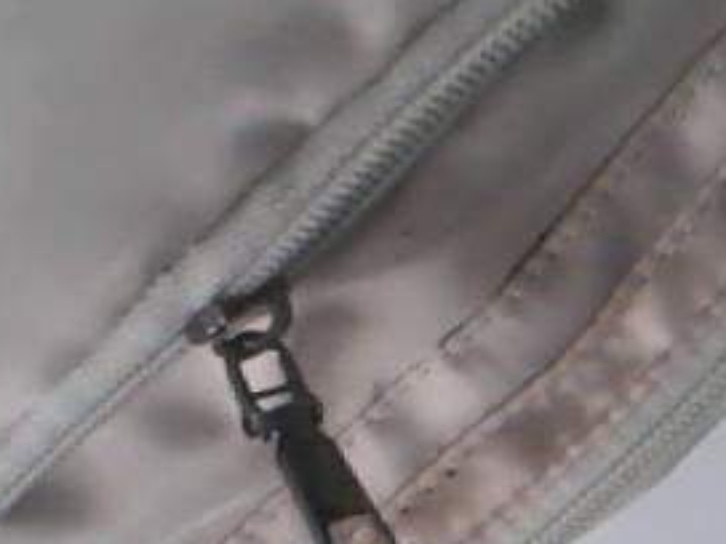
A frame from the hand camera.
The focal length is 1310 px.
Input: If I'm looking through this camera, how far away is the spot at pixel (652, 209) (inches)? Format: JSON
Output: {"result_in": 6.8}
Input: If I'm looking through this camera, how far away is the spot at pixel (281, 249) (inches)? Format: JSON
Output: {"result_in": 6.7}
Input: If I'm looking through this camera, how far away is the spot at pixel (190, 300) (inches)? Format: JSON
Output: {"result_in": 6.8}
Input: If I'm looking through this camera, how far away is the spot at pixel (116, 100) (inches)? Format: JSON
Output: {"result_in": 6.8}
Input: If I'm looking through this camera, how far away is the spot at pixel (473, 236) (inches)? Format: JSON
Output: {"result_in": 6.9}
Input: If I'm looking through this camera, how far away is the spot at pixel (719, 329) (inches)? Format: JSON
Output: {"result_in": 6.5}
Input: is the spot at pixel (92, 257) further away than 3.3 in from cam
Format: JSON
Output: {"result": true}
